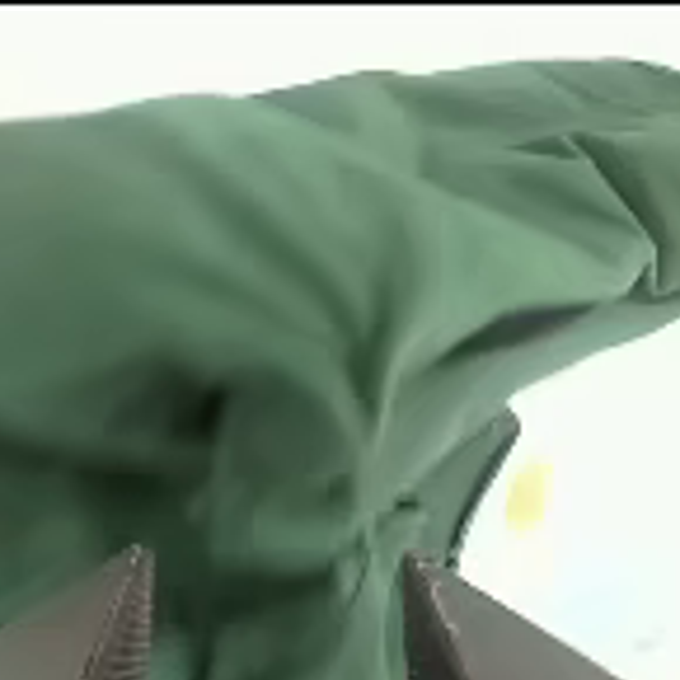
**If you measured from the camera, would the point at column 377, row 72 or the point at column 597, row 443 be closer?**
the point at column 377, row 72

**The point at column 82, row 49 — depth in centimeters?**
31.6 cm

**How far away does the point at column 588, row 457 sit from the point where this was shot in centimeters?**
57.0 cm

**Can you tell how far the point at column 522, row 504 is from the camera in centimeters?**
53.3 cm

